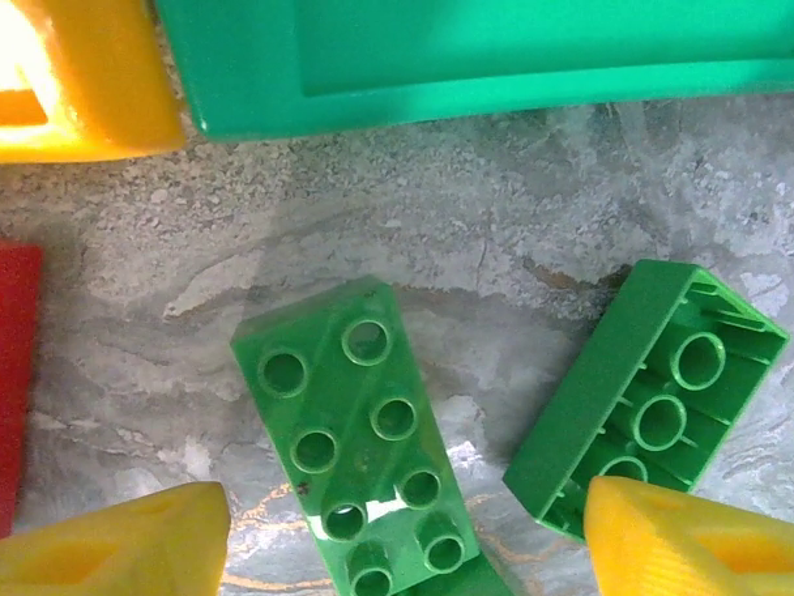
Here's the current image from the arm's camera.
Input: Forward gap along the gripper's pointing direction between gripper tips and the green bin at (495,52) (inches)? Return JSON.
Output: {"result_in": 0.6}
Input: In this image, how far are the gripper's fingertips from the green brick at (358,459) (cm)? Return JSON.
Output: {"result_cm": 1.3}
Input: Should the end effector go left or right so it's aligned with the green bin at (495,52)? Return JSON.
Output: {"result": "right"}
